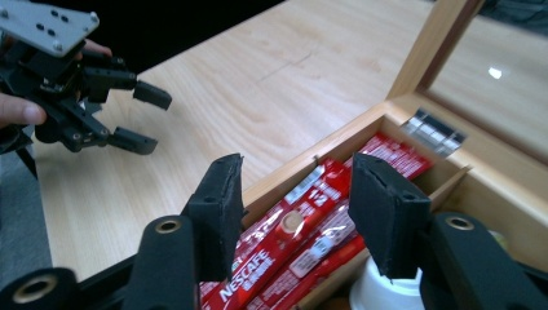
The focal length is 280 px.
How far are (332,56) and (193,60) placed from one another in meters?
0.212

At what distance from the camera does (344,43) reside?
0.405 meters

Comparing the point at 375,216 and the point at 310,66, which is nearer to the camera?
the point at 375,216

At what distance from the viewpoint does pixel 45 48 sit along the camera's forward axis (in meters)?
0.210

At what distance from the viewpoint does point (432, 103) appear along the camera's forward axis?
20.2cm

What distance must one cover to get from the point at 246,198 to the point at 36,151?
0.337 meters

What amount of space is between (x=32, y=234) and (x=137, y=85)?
1.253 metres

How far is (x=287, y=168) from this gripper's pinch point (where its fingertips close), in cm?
8.8

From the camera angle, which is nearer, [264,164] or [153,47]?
[264,164]

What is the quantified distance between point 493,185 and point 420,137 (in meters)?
0.053

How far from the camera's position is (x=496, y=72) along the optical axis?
1.082 feet

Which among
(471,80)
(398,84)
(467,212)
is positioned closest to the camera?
(467,212)

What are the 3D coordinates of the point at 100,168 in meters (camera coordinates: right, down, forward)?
(-0.203, 0.016, 0.327)

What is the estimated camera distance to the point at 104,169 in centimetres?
32.5

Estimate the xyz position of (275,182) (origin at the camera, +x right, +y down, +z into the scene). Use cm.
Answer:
(0.2, 1.9, 19.4)

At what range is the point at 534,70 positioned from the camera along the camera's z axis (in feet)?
1.062

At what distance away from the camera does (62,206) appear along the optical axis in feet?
0.993

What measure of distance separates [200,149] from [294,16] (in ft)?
0.972

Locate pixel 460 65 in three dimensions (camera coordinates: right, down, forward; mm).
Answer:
(232, -111, 346)

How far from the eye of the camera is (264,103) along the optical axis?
352 millimetres

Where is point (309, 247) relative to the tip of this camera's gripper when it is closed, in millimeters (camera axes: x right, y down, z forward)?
(13, 51, 61)

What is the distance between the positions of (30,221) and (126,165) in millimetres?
1252

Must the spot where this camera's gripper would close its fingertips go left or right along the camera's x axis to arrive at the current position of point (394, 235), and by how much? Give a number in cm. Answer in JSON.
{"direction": "right", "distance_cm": 2.3}

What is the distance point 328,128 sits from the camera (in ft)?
1.028

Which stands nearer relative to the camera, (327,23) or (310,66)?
(310,66)

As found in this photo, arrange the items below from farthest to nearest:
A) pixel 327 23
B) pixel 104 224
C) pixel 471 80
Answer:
pixel 327 23
pixel 471 80
pixel 104 224

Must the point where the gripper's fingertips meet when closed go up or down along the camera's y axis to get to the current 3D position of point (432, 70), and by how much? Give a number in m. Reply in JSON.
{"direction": "up", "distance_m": 0.067}
